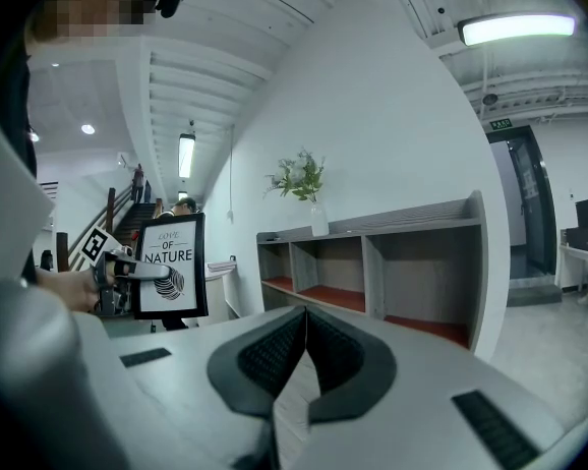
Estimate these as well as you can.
Query: ok so the surface at (229, 303) and the surface at (340, 131), which one is further away from the camera in this shot
Result: the surface at (229, 303)
Query: camera to the surface at (178, 253) longer than camera to the surface at (257, 90)? (yes/no)
Result: no
Query: Calculate the distance from the surface at (200, 239) to the surface at (178, 253). Measure in centimeters.
Result: about 5 centimetres
